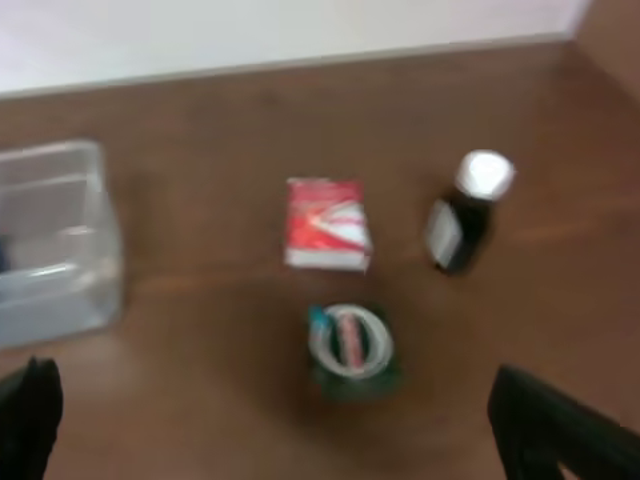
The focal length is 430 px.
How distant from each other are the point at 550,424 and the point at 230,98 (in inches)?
21.32

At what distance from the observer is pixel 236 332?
0.35m

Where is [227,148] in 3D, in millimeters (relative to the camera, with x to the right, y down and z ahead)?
(-107, -105, 490)

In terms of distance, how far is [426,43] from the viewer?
64.6 centimetres

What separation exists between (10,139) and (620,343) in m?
0.66

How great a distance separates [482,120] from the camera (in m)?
0.55

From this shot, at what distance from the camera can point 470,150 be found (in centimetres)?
51.1

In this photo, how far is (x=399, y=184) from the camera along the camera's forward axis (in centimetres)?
47.1

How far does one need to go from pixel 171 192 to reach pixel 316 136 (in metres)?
0.18

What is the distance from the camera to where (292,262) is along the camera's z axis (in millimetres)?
385

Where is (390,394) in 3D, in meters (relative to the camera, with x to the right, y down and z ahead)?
(0.052, 0.116, 0.332)

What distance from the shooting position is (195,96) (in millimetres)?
549

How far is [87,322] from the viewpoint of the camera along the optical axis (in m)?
0.33

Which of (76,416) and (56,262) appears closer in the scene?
(76,416)

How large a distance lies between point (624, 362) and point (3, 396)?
417 mm

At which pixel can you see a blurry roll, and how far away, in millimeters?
[348,350], 319 millimeters

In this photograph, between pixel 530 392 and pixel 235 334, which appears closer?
pixel 530 392

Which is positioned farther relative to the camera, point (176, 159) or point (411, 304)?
point (176, 159)
